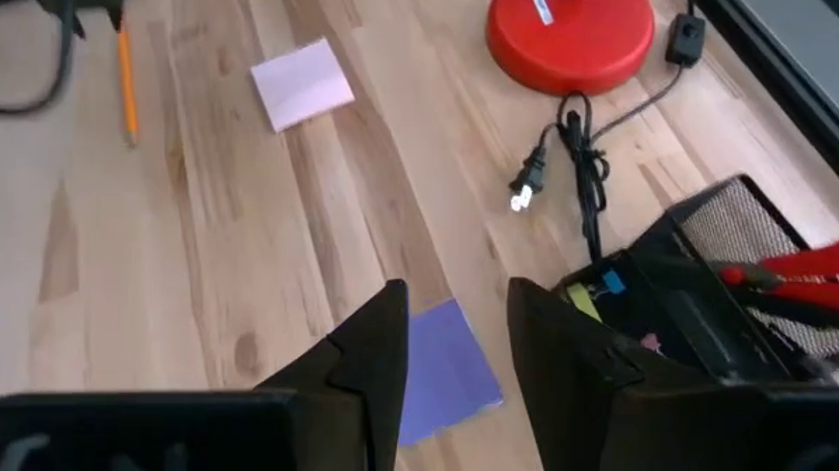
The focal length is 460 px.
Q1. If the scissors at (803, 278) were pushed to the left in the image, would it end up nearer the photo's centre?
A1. Yes

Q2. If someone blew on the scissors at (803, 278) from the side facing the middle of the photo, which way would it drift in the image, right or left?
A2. Right

